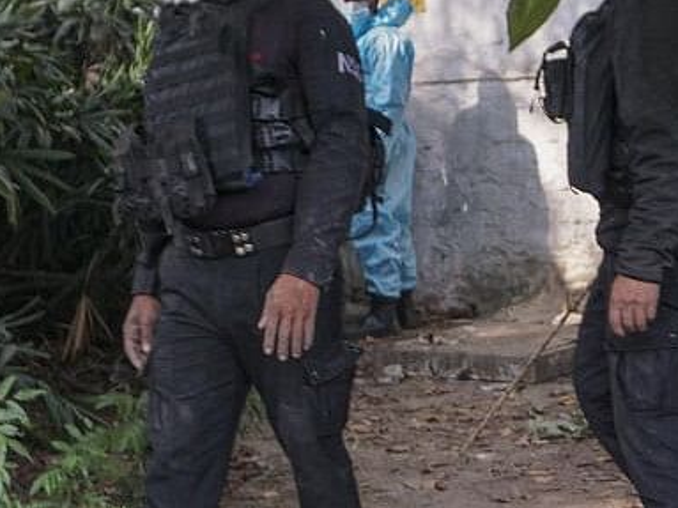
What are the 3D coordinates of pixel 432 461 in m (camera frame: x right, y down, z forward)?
(0.31, 0.70, 5.22)

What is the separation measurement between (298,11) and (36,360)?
2372 mm

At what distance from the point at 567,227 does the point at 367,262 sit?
0.95 meters

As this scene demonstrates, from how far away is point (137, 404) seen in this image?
429 cm

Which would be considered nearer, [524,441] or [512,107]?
[524,441]

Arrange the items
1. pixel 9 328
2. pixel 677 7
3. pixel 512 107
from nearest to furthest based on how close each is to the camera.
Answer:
pixel 677 7 → pixel 9 328 → pixel 512 107

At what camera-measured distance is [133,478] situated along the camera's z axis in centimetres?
407

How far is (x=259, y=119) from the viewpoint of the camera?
3.23 meters

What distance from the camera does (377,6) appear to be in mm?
7128

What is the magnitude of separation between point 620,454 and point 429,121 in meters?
4.18

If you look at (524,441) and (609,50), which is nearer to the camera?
(609,50)

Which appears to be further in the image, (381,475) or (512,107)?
(512,107)

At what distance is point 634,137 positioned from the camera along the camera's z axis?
10.7 feet

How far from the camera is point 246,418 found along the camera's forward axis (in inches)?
198

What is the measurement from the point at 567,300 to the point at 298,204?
13.6 feet

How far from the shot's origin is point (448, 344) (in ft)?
21.7

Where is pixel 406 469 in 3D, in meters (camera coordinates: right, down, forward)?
(0.22, 0.71, 5.11)

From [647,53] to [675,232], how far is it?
1.21 ft

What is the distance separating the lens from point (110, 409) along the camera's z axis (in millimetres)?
4756

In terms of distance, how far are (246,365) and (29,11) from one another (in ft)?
8.96

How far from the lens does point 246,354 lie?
3.26m

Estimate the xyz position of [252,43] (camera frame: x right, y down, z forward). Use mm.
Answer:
(-183, -439, 3241)

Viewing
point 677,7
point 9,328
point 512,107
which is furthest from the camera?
point 512,107
